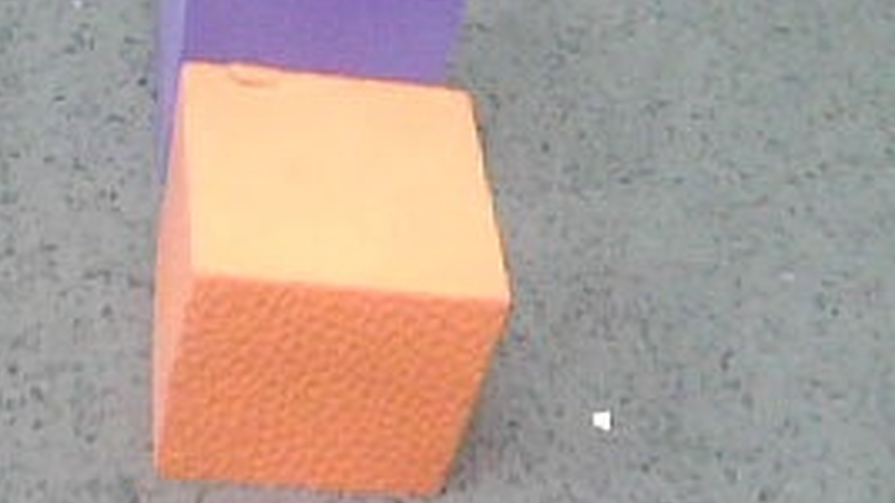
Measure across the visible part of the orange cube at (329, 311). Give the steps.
Actual span ≈ 8.3 cm
Edges: (315, 489), (349, 78)
Span in the image = √((349 - 315)² + (489 - 78)²) = 412 px
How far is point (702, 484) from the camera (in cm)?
36.1
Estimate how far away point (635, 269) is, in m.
0.403
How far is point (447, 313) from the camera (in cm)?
30.0
